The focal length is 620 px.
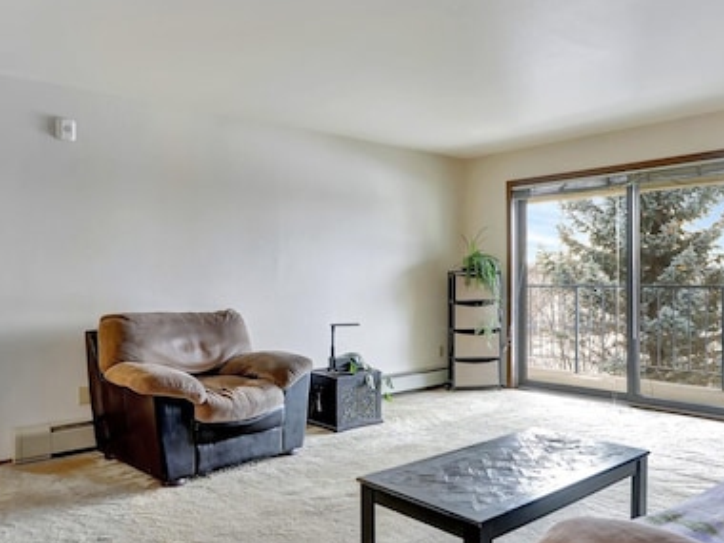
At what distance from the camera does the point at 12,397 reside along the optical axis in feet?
12.4

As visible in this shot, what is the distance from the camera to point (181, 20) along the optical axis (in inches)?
117

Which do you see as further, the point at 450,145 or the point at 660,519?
the point at 450,145

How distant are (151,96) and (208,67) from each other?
0.83m

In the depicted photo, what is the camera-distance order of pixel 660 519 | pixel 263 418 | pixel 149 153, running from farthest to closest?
pixel 149 153 > pixel 263 418 > pixel 660 519

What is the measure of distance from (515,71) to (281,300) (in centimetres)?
252

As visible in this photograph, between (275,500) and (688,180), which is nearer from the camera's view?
(275,500)

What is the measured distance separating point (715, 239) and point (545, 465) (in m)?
3.37

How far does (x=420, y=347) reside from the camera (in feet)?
20.2

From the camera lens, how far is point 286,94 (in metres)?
4.19

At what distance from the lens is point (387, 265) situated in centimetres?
588

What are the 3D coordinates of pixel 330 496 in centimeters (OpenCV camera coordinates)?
(-16, 114, 316)

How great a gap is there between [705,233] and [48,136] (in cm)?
485

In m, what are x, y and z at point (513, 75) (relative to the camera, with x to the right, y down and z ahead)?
(0.91, -1.18, 3.74)

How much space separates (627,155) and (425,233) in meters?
1.97

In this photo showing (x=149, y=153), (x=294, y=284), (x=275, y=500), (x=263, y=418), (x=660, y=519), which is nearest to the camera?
(x=660, y=519)

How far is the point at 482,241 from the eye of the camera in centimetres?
640

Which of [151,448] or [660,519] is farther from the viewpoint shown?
[151,448]

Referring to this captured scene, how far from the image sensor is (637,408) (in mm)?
5151

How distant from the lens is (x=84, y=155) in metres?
4.09

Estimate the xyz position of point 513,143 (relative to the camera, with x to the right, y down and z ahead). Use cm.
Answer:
(141, -118, 580)

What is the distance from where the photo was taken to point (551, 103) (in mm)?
4386

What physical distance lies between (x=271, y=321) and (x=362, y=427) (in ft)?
3.68
